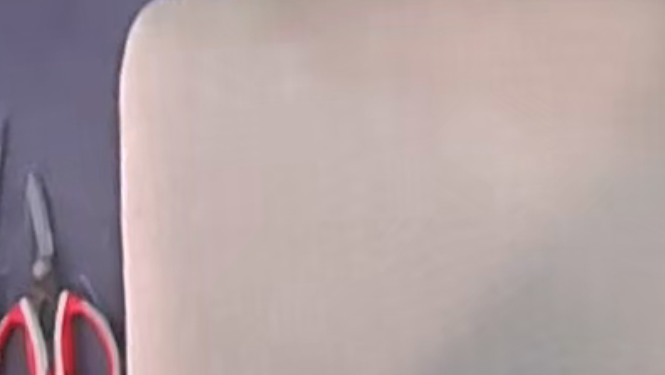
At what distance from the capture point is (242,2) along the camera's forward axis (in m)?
0.867

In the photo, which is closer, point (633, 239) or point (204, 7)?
point (633, 239)

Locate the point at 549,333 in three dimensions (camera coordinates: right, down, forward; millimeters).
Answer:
(151, 102, 793)

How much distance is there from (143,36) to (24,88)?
13.4 centimetres

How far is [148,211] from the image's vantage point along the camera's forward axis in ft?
2.743

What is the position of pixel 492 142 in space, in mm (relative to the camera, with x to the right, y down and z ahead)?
(113, -32, 804)

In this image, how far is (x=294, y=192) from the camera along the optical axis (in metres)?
0.814

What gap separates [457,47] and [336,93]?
92 millimetres

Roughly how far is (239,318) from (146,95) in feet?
0.582

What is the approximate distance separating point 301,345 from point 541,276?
0.176m

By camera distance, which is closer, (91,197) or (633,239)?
(633,239)

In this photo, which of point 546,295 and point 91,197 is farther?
point 91,197

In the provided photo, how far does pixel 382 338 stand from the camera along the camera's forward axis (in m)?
0.810

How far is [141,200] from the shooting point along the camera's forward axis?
2.761 feet

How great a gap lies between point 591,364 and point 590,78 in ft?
0.653

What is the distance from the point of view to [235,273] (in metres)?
0.810

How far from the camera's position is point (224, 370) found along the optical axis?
0.808 m

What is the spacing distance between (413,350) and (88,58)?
36.7cm

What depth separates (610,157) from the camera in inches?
31.01

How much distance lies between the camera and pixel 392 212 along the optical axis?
0.811 meters

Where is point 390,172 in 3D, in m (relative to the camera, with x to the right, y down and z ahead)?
(0.041, -0.011, 0.813)
